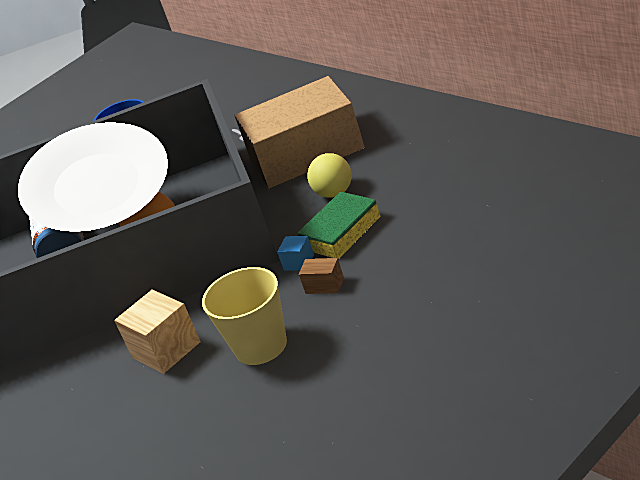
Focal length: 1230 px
In camera coordinates, the cup at pixel x=252, y=328 has a depth of 4.3 ft.
The ball at pixel x=329, y=175 has a depth from the camera of 5.1 ft.
As for point x=71, y=189 and point x=491, y=285, the farther away is point x=71, y=189.
The camera sees point x=7, y=255 at a depth of 5.5 ft.
Of point x=134, y=29 and the block at pixel x=321, y=276, the one nearer the lens is the block at pixel x=321, y=276.
The z-distance from the camera to point x=300, y=74 is 6.2 ft.
